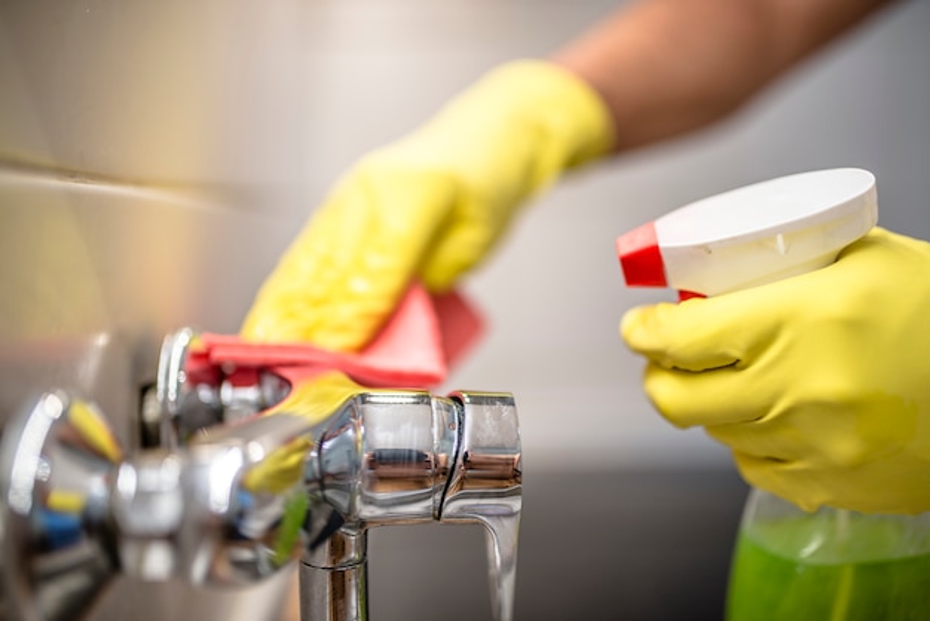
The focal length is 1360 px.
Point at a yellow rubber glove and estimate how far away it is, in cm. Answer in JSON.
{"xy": [430, 204], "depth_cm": 67.1}
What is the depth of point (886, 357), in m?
0.458
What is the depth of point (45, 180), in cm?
42.9
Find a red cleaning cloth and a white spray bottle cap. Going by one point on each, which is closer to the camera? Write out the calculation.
Red cleaning cloth: pixel (373, 366), depth ≈ 53.9 cm
White spray bottle cap: pixel (750, 233), depth ≈ 44.4 cm
Compare the depths: 44.4 < 53.9
Closer: white spray bottle cap
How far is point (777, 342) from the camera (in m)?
0.467
